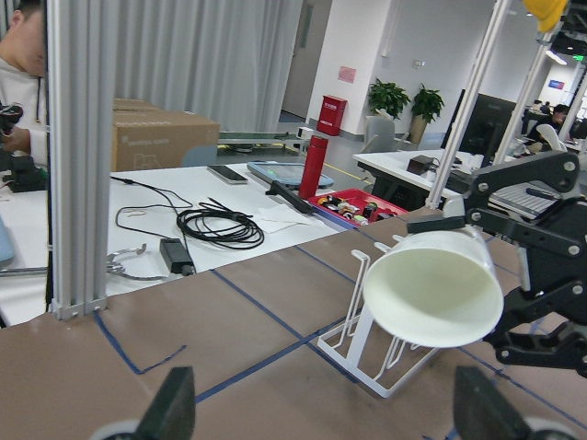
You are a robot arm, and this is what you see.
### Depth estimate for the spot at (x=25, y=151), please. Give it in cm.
127.1 cm

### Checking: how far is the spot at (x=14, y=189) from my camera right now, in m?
1.075 m

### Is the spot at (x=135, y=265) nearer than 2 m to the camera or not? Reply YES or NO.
YES

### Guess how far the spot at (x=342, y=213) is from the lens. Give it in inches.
54.1 in

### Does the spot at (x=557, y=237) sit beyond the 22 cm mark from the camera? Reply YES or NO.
YES

